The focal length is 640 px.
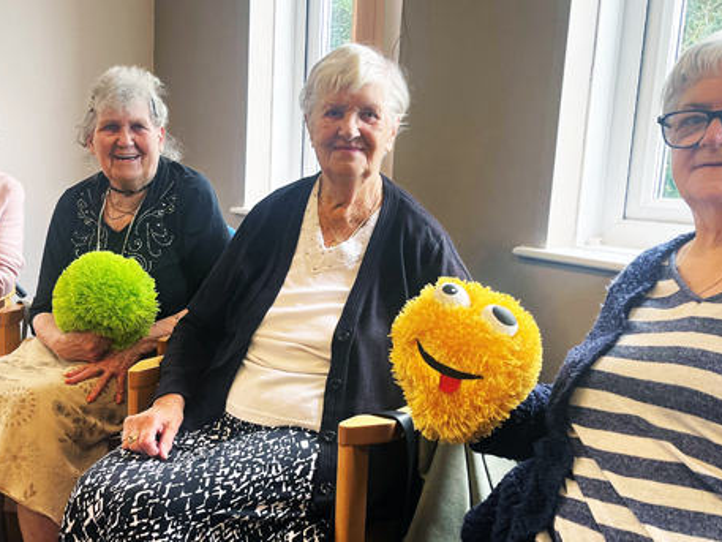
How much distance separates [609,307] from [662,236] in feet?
1.73

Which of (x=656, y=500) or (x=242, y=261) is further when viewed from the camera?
(x=242, y=261)

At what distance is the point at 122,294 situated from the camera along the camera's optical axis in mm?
1462

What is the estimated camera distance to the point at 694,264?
3.19ft

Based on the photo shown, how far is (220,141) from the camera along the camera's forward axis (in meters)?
2.68

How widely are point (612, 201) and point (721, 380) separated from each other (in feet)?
2.65

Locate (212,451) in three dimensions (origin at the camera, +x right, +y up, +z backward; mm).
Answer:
(-285, -344, -1212)

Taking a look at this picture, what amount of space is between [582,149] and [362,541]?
0.99m

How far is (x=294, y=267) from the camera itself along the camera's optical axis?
1416 millimetres

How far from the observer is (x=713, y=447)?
2.72 ft

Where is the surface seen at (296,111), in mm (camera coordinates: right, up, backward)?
(-279, 680, -2731)

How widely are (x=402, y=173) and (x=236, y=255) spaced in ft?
1.83

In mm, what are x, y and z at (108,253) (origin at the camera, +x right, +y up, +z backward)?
(-606, 42, -1502)

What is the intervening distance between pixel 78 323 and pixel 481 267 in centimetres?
98

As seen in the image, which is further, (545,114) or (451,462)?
(545,114)

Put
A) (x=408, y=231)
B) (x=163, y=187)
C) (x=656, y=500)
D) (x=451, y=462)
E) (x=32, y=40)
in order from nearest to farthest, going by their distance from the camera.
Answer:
(x=656, y=500) < (x=451, y=462) < (x=408, y=231) < (x=163, y=187) < (x=32, y=40)

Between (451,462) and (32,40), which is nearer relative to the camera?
(451,462)

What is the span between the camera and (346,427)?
1012 millimetres

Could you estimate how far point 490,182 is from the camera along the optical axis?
1569 millimetres

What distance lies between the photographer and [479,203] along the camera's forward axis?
160cm

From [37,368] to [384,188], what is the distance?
38.3 inches

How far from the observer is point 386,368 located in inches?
50.3

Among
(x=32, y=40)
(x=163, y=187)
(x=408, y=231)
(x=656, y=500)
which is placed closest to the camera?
(x=656, y=500)
